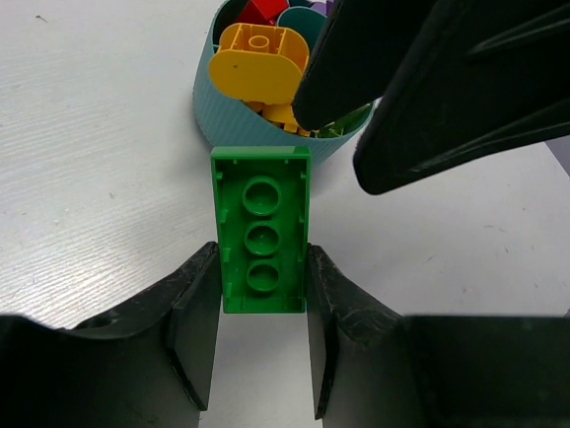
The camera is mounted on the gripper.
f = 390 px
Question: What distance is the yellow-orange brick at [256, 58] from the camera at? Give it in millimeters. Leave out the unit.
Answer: 240

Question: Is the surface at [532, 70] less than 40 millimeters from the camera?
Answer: no

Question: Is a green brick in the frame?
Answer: yes

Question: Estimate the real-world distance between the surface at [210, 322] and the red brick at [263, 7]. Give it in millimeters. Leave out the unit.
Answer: 255

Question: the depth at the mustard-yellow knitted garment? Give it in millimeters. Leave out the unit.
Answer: not found

